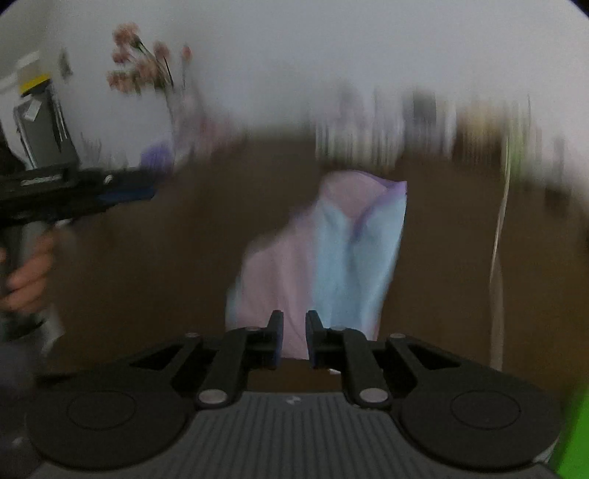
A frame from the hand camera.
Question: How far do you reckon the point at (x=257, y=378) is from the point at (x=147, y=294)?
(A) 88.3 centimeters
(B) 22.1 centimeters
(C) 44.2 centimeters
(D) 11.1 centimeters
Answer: B

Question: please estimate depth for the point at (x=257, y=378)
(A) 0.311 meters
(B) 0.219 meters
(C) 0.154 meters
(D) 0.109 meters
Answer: B

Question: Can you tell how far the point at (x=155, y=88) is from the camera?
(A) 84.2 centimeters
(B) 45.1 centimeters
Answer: A

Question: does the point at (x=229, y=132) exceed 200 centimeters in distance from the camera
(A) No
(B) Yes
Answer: A

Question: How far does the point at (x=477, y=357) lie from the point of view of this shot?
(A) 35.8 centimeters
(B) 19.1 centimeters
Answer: B

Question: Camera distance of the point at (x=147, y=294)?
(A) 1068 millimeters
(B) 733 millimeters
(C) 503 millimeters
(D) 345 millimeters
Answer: D

